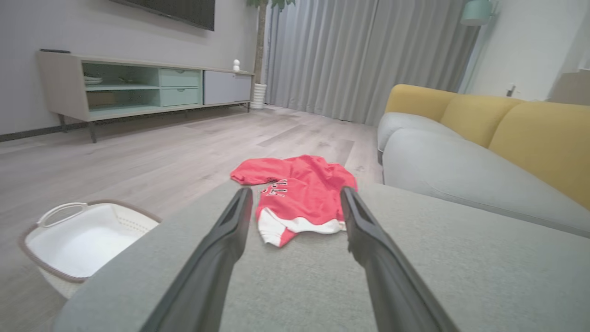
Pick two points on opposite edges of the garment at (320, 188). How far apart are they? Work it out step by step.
Physical span ≈ 16.4 cm
Edge pixels: (258, 204), (355, 180)
Apparent span = √((355 − 258)² + (204 − 180)²) = 100 px
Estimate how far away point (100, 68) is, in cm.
151.2
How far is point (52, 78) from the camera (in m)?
1.266
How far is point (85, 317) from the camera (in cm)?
18.6
